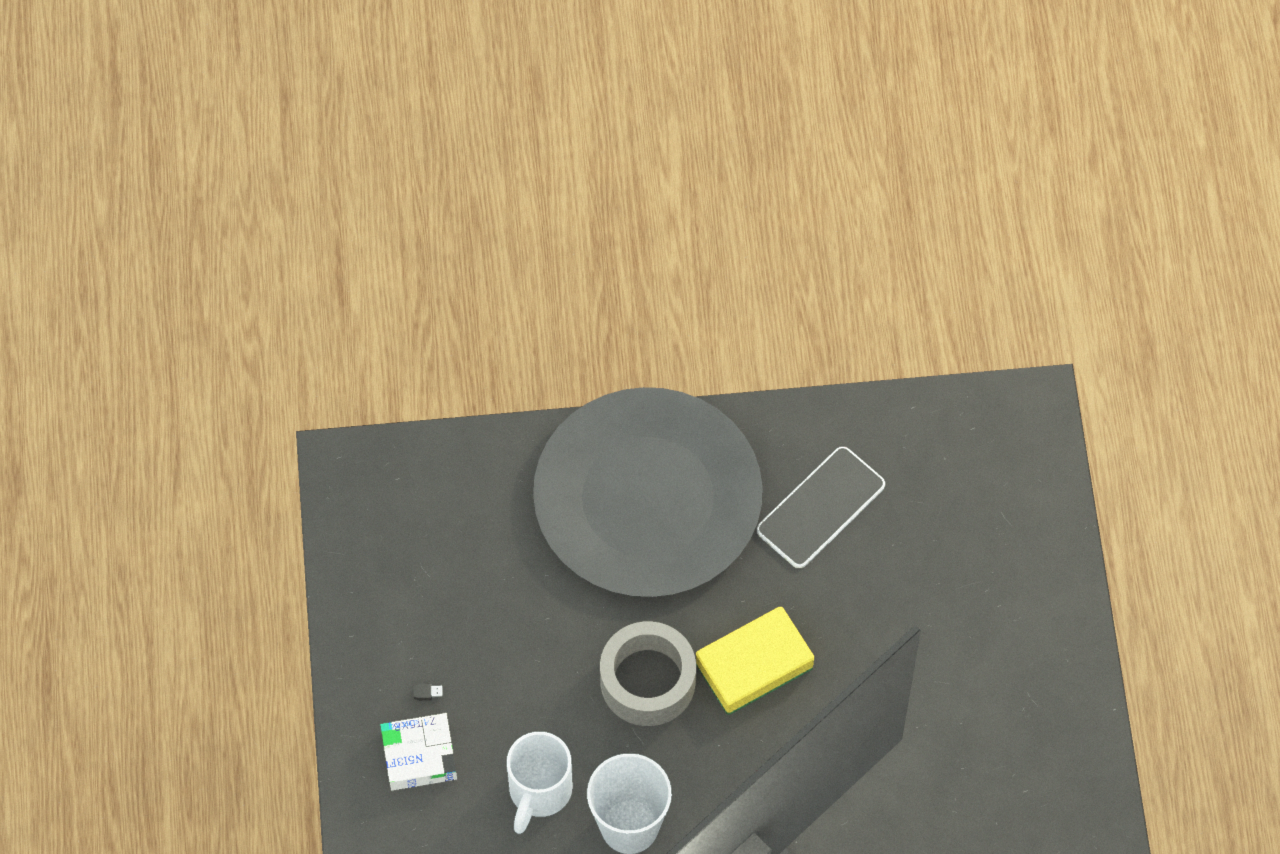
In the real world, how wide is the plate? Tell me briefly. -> 0.9 feet
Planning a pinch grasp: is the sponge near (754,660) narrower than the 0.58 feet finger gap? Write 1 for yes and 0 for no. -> 1
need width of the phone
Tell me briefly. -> Around 0.2 feet, I'd say.
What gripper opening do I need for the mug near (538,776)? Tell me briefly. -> I'd put it at 0.2 feet.
